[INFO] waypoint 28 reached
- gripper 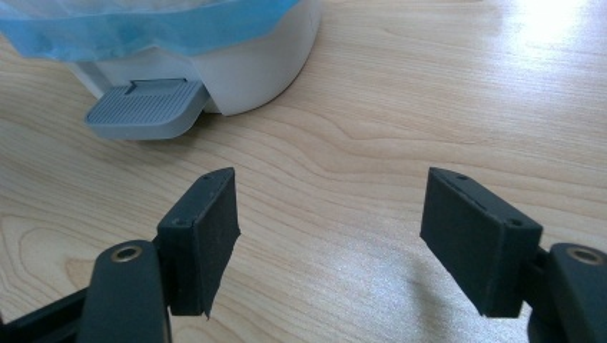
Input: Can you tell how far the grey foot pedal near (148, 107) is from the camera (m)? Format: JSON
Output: {"answer_m": 0.172}
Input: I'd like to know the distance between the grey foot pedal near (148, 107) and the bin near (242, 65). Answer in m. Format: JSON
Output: {"answer_m": 0.058}
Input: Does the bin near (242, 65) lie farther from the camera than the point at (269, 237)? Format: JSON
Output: {"answer": true}
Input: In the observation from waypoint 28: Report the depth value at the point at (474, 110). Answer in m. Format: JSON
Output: {"answer_m": 0.167}
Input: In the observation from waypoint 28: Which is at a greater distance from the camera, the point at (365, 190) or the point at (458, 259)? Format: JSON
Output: {"answer": "point at (365, 190)"}
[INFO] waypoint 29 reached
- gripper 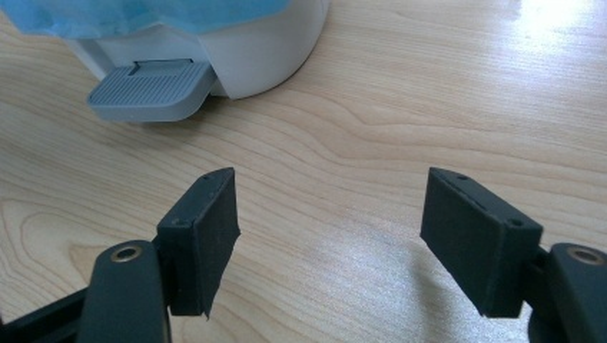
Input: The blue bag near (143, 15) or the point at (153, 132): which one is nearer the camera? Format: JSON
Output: {"answer": "blue bag near (143, 15)"}
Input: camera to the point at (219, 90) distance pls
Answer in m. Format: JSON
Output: {"answer_m": 0.187}
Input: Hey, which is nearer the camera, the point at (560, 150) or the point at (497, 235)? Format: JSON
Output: {"answer": "point at (497, 235)"}
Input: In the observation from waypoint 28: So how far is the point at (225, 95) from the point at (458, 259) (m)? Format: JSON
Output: {"answer_m": 0.149}
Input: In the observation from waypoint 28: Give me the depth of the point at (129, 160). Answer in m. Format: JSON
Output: {"answer_m": 0.196}
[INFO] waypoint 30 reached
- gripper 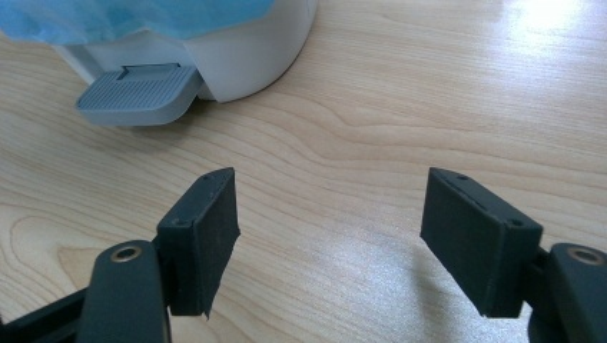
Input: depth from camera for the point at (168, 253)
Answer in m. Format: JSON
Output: {"answer_m": 0.068}
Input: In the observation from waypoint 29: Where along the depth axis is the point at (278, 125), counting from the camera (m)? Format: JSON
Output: {"answer_m": 0.177}
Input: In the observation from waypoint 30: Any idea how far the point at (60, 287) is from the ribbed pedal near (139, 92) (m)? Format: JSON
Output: {"answer_m": 0.103}
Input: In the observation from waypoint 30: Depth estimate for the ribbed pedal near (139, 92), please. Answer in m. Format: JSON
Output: {"answer_m": 0.169}
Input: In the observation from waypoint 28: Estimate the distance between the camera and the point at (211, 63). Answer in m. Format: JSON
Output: {"answer_m": 0.163}
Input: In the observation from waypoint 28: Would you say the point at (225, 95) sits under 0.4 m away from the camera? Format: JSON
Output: {"answer": true}
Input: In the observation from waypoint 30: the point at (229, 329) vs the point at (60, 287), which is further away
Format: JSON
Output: {"answer": "point at (60, 287)"}
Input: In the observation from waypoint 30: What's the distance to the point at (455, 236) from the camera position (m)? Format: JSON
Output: {"answer_m": 0.082}
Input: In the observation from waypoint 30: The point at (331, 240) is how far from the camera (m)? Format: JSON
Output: {"answer_m": 0.132}
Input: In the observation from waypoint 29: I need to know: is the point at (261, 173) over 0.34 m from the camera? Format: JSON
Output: {"answer": false}
